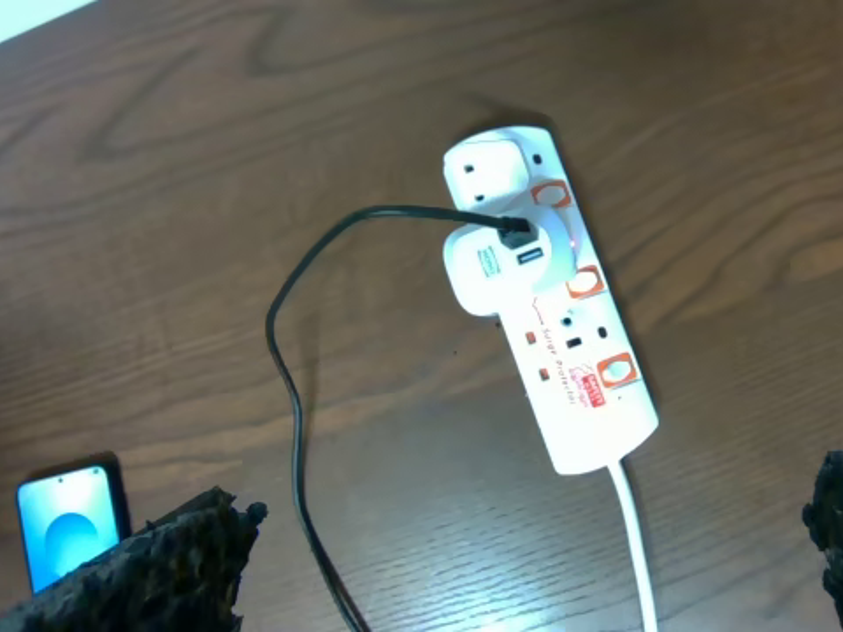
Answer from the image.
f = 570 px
- The phone within 59 centimetres of the fingers' ends?
- yep
- Identify whether the small elongated white power strip is left or right of the gripper in the image. Reply in plain English.
- In the photo, the small elongated white power strip is found to the right of the gripper.
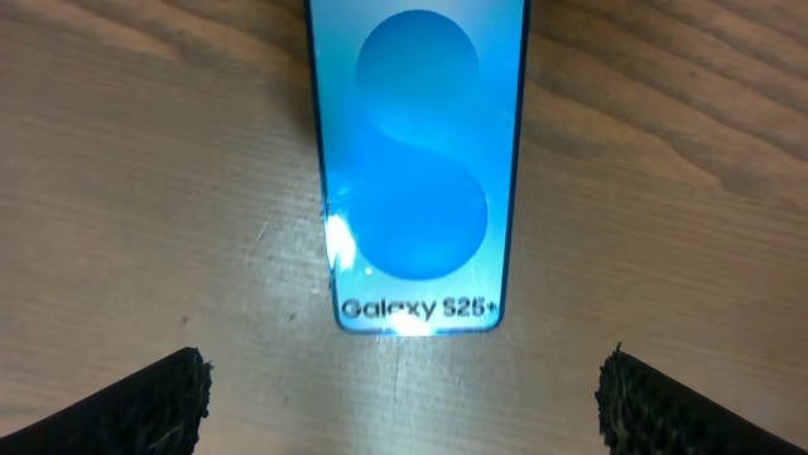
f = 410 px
- The phone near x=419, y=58 within 24 centimetres of the fingers' ends?
- yep
